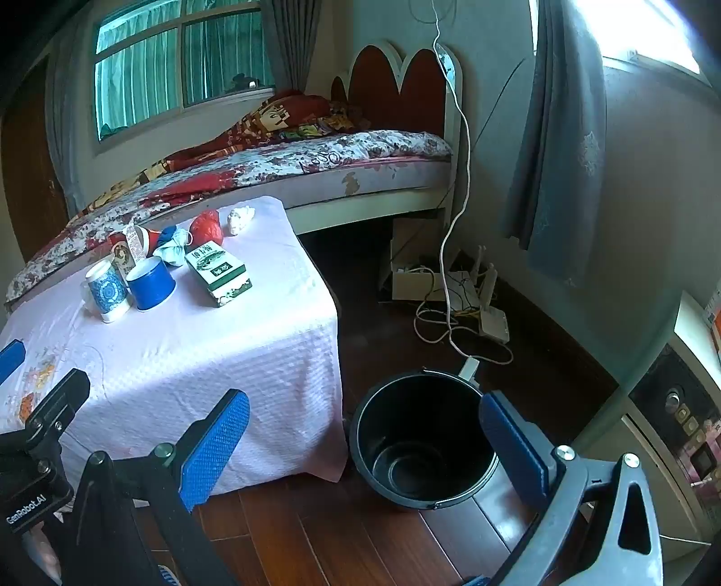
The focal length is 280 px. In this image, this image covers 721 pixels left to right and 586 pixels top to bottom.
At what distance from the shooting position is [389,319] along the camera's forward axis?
0.93 meters

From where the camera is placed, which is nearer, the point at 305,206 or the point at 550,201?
the point at 550,201

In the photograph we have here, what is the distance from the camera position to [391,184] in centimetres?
88.9

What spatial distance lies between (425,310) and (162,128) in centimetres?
219.1

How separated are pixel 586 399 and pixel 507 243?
2.004 feet

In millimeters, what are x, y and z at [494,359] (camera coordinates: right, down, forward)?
(399, 147, 777)

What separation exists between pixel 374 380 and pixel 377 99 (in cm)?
140.2

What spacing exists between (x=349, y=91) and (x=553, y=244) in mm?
1627

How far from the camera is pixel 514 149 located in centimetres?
70.6

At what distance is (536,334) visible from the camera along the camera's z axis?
84.3cm

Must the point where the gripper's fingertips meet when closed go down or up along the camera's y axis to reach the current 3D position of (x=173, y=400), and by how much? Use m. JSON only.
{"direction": "down", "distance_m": 0.070}

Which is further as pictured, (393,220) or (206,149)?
(206,149)

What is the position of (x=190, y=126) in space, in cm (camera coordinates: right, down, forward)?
(-126.8, -135.5, 139.7)

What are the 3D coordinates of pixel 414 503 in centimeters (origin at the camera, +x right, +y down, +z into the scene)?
(6.8, 25.4, 29.9)

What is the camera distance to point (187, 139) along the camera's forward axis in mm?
1438

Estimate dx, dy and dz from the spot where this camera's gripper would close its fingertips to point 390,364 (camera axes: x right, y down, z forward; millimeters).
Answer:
(77, 116, 657)

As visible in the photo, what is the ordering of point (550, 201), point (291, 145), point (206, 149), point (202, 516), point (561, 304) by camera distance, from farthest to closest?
point (206, 149) > point (291, 145) > point (561, 304) > point (550, 201) > point (202, 516)

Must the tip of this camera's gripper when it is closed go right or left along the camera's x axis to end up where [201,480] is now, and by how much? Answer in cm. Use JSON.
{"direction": "left", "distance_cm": 5.2}

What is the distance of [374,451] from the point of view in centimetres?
51.5

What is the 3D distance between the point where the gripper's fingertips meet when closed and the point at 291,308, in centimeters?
19.7

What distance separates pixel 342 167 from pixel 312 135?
71.5cm

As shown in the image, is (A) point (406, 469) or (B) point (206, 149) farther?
(B) point (206, 149)

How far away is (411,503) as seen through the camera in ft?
0.98

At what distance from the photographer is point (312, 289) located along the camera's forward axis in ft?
1.07

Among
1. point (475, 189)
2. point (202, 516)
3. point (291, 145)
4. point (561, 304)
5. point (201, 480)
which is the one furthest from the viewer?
point (291, 145)

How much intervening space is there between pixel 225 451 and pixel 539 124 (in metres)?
0.81

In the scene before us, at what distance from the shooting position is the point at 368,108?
4.193 ft
